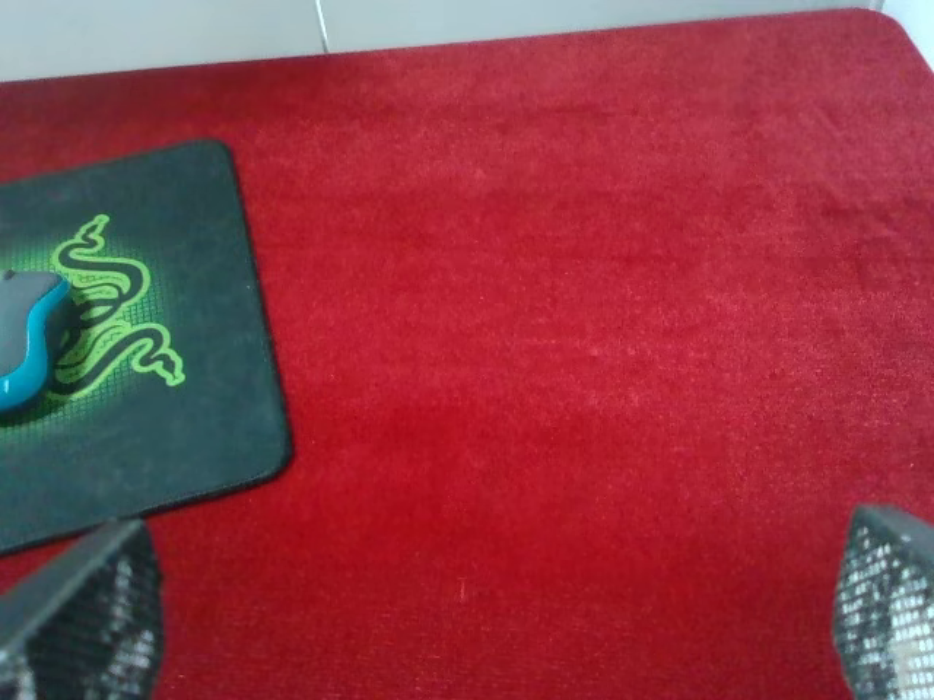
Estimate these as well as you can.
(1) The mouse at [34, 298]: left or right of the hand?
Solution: left
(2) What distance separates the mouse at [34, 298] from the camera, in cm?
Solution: Estimated at 46.6 cm.
